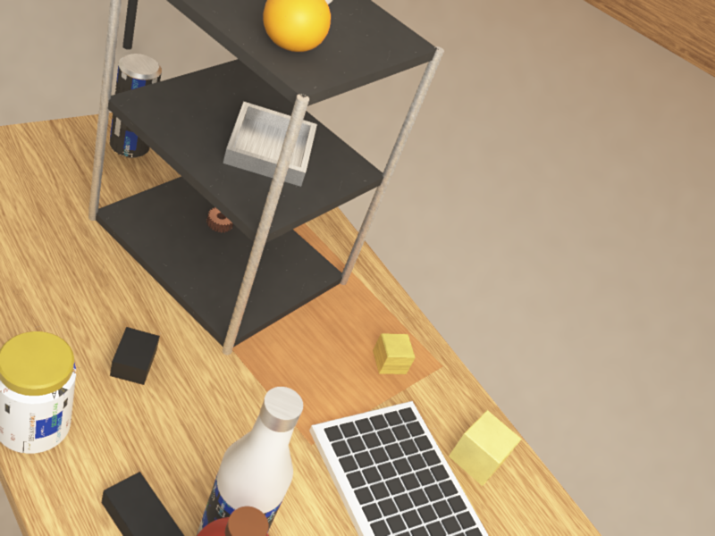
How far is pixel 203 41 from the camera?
270.6cm

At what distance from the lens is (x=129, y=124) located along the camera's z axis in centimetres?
89.2

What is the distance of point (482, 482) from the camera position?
91.1 cm

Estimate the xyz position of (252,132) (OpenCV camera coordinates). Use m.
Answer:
(-0.117, -0.151, 0.929)

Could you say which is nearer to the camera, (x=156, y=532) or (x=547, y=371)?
(x=156, y=532)

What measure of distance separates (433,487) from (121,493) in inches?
12.52

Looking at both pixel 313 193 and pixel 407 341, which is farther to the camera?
pixel 407 341

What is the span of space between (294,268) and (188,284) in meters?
0.140

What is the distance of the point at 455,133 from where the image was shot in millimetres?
2770

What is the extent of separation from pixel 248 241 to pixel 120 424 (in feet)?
1.010

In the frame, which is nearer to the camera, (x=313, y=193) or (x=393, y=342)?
(x=313, y=193)

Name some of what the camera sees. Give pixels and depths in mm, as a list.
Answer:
- gear [218,221]: 1046 mm
- tray [265,142]: 924 mm
- cube [484,448]: 890 mm
- block [134,355]: 867 mm

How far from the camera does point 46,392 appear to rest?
72.5 cm

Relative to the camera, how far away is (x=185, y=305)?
3.148 feet

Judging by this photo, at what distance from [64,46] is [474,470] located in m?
2.046

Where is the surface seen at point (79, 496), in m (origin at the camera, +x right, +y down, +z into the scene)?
(-0.257, 0.212, 0.772)

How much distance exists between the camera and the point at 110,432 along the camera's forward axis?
82.6cm

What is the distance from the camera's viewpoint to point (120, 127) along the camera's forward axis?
1081 mm
